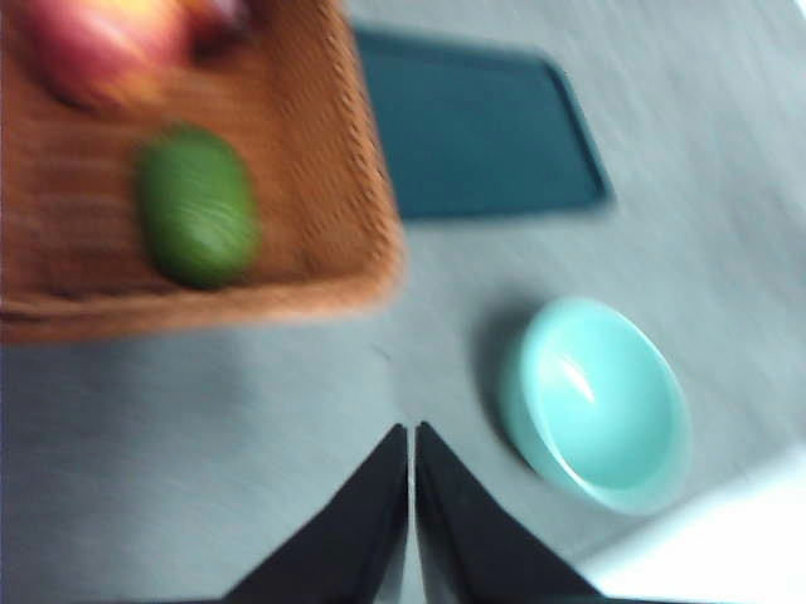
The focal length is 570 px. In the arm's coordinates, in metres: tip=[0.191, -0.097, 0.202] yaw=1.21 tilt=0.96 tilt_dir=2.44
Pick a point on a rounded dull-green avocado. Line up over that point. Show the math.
Rounded dull-green avocado: pixel (195, 208)
Going straight down, the gripper lands at: (243, 546)
Error right in the image ≈ -0.054 m
Error up in the image ≈ 0.128 m
Image right, in the arm's axes = (cos(yaw), sin(yaw)) = (cos(1.21), sin(1.21)) = (0.353, 0.936)
Image up, in the arm's axes = (-sin(yaw), cos(yaw)) = (-0.936, 0.353)
Move = error right × image right + error up × image up = -0.054 × (0.353, 0.936) + 0.128 × (-0.936, 0.353) = (-0.139, -0.005) m
New position = tip + move = (0.191, -0.097) + (-0.139, -0.005) = (0.052, -0.102) m
Distance to move = √((-0.139)² + (-0.005)²) = 0.139 m
Lined up to begin with (within 0.02 m)? 0.139 ≥ 0.02, so no
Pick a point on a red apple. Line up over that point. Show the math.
Red apple: pixel (95, 57)
Going straight down, the gripper lands at: (243, 546)
Error right in the image ≈ -0.109 m
Error up in the image ≈ 0.187 m
Image right, in the arm's axes = (cos(yaw), sin(yaw)) = (cos(1.21), sin(1.21)) = (0.353, 0.936)
Image up, in the arm's axes = (-sin(yaw), cos(yaw)) = (-0.936, 0.353)
Move = error right × image right + error up × image up = -0.109 × (0.353, 0.936) + 0.187 × (-0.936, 0.353) = (-0.214, -0.036) m
New position = tip + move = (0.191, -0.097) + (-0.214, -0.036) = (-0.023, -0.133) m
Distance to move = √((-0.214)² + (-0.036)²) = 0.217 m
Lined up to begin with (within 0.02 m)? 0.217 ≥ 0.02, so no
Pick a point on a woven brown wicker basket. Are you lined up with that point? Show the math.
Woven brown wicker basket: pixel (359, 176)
Going straight down, the gripper lands at: (243, 546)
Error right in the image ≈ 0.020 m
Error up in the image ≈ 0.175 m
Image right, in the arm's axes = (cos(yaw), sin(yaw)) = (cos(1.21), sin(1.21)) = (0.353, 0.936)
Image up, in the arm's axes = (-sin(yaw), cos(yaw)) = (-0.936, 0.353)
Move = error right × image right + error up × image up = 0.020 × (0.353, 0.936) + 0.175 × (-0.936, 0.353) = (-0.157, 0.080) m
New position = tip + move = (0.191, -0.097) + (-0.157, 0.080) = (0.034, -0.017) m
Distance to move = √((-0.157)² + 0.080²) = 0.176 m
Lined up (within 0.02 m)? 0.176 ≥ 0.02, so no
